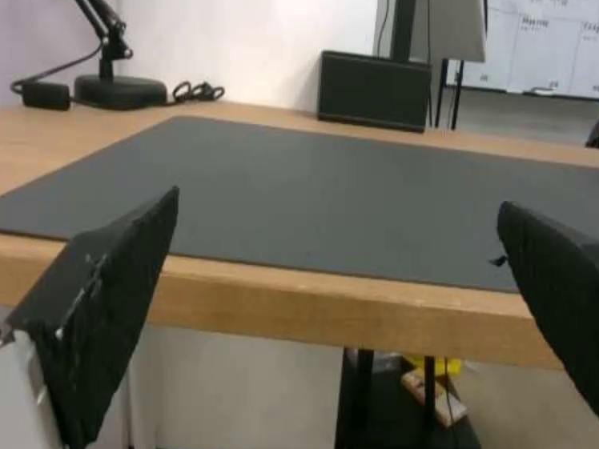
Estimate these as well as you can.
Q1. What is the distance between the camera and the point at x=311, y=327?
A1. 0.224 metres

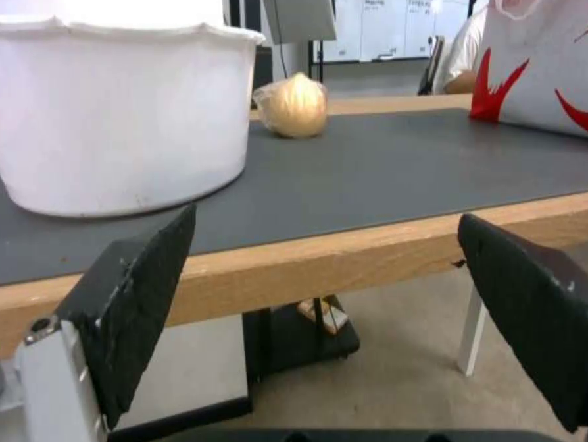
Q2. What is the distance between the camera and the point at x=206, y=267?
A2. 0.198 metres

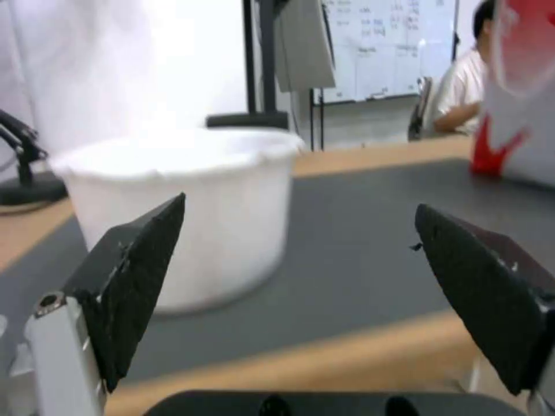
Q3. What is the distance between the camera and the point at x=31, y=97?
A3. 0.678 metres

